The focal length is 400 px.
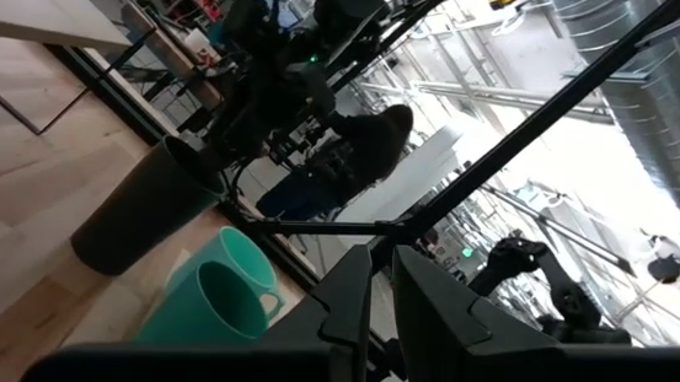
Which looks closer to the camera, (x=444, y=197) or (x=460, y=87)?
(x=444, y=197)

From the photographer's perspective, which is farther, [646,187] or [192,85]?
[646,187]

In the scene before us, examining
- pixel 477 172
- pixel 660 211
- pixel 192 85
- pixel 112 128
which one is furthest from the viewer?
pixel 660 211

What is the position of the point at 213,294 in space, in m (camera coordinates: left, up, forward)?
(0.110, -0.090, 0.349)

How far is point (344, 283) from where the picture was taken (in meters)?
0.080

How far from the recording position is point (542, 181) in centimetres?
426.7

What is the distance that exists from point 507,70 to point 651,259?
221.3 cm

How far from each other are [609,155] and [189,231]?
12.039 feet

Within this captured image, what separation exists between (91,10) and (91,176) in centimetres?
18.5

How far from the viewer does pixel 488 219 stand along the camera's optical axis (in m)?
4.787

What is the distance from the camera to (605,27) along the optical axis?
2.242 meters

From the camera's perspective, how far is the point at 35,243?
33.5cm

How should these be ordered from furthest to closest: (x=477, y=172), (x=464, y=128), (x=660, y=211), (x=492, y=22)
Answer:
(x=464, y=128) → (x=492, y=22) → (x=660, y=211) → (x=477, y=172)

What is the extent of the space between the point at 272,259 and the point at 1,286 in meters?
0.518

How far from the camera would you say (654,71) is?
7.235 feet

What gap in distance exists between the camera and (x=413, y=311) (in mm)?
80

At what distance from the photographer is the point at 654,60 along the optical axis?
2.184 meters

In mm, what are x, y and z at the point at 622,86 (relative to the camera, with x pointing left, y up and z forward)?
(-1734, 640, 2381)

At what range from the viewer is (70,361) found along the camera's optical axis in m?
0.035

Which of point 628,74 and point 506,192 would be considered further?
point 506,192

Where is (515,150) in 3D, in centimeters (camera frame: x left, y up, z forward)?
(-34.3, 7.9, 76.8)

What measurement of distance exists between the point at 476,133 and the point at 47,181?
4421 mm

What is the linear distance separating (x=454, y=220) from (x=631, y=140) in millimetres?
2438
